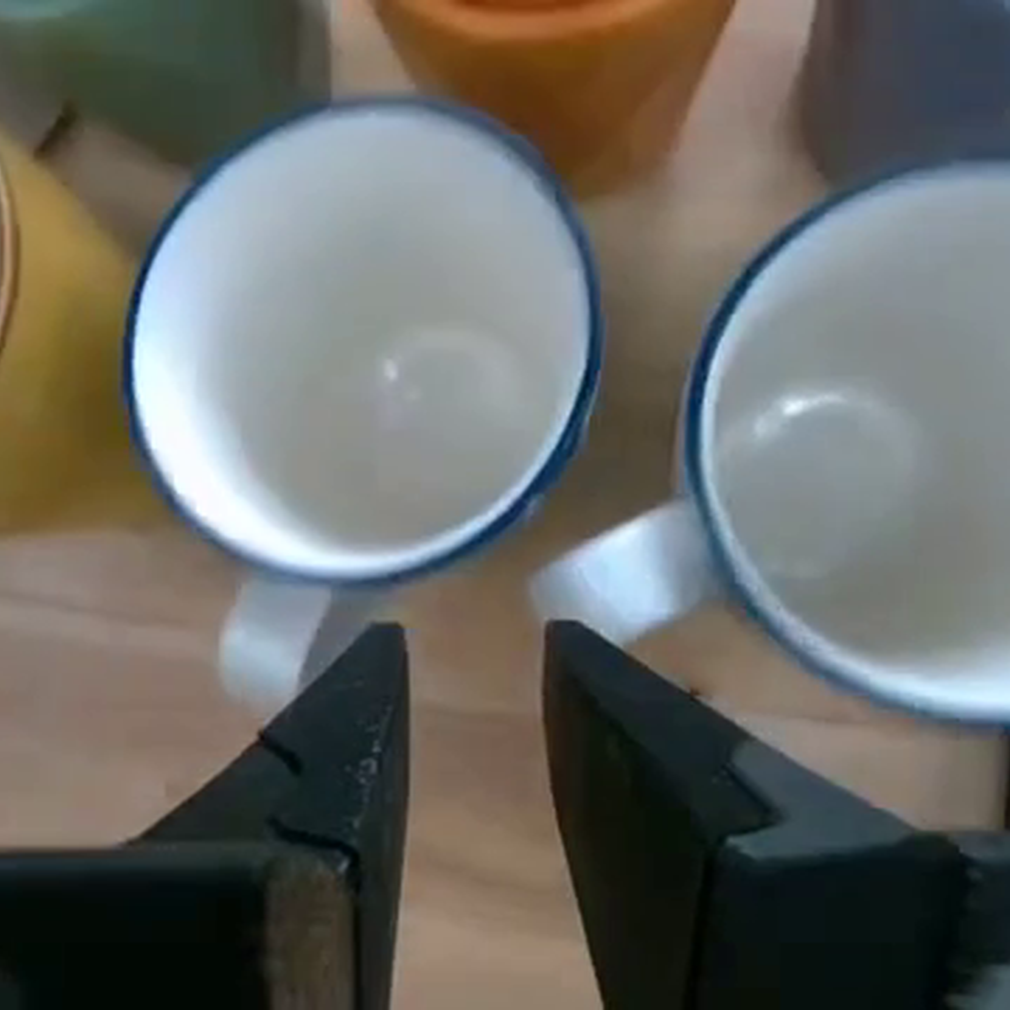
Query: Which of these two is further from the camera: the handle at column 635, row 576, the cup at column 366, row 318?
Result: cup
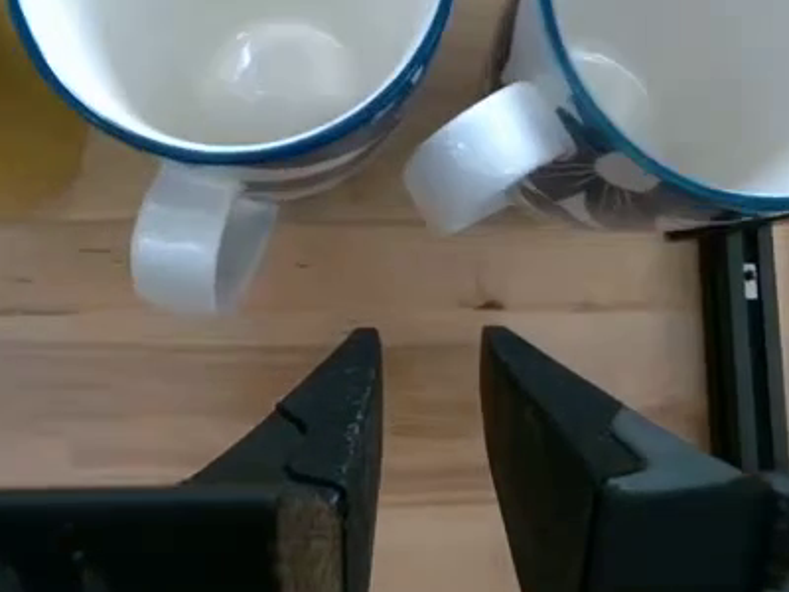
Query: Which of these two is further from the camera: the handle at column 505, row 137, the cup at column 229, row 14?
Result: cup
